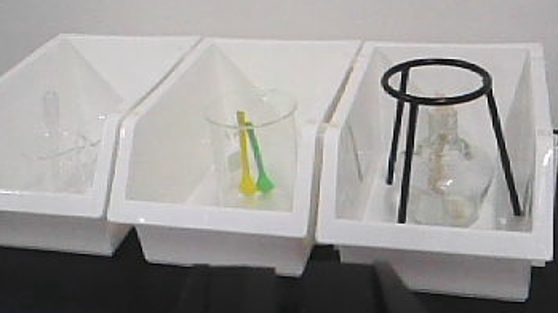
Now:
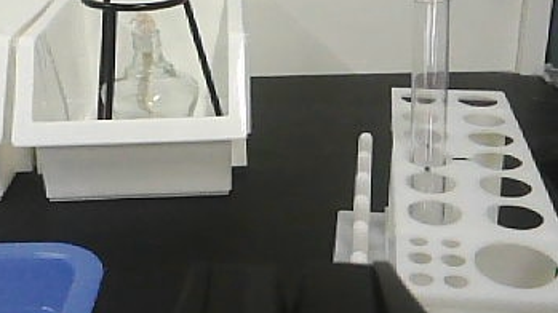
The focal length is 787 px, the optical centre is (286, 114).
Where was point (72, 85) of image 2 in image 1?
[366, 147]
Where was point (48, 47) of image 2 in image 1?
[349, 127]
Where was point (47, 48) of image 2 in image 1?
[348, 130]
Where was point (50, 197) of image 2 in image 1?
hidden
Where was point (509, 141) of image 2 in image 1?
out of view
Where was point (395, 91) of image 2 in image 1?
out of view
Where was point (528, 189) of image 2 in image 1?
out of view
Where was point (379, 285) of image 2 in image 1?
on the gripper
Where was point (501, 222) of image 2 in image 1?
out of view
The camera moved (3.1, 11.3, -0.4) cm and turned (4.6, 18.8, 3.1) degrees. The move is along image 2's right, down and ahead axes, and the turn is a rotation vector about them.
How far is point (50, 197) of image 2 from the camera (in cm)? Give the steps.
Same point in image 1: hidden, so can't triangulate
Depth ≈ 55.3 cm
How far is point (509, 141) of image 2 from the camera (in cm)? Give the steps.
Same point in image 1: out of view, so can't triangulate
Depth ≈ 41.2 cm
